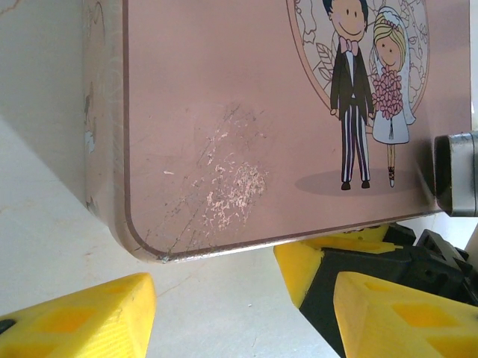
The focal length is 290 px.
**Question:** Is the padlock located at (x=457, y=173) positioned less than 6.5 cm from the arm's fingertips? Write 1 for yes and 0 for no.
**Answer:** 0

